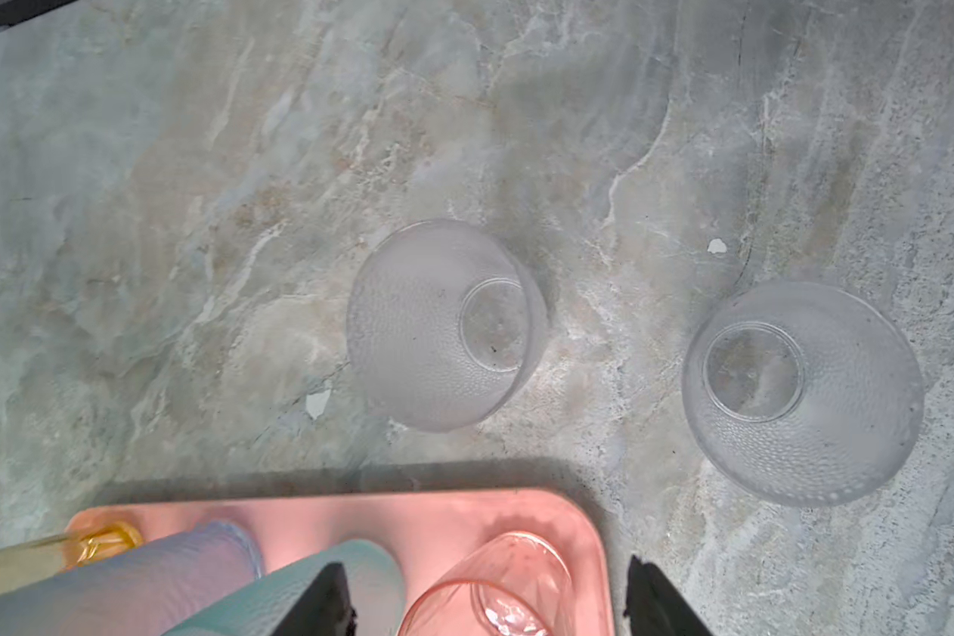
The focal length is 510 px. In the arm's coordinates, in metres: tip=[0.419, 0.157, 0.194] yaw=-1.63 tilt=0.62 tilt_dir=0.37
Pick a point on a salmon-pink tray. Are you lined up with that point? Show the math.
Salmon-pink tray: at (427, 528)
Going straight down, the gripper lands at: (580, 438)
Error right in the picture ≈ -0.088 m
Error up in the picture ≈ -0.052 m
Picture right, in the arm's axes = (cos(yaw), sin(yaw)) = (cos(-1.63), sin(-1.63)) = (-0.059, -0.998)
Picture up, in the arm's axes = (-sin(yaw), cos(yaw)) = (0.998, -0.059)
Move = error right × picture right + error up × picture up = -0.088 × (-0.059, -0.998) + (-0.052) × (0.998, -0.059) = (-0.047, 0.091) m
Goal = tip + move = (0.419, 0.157) + (-0.047, 0.091) = (0.372, 0.248) m
Distance to move = √((-0.047)² + 0.091²) = 0.102 m
Lined up (within 0.02 m)? 0.102 ≥ 0.02, so no
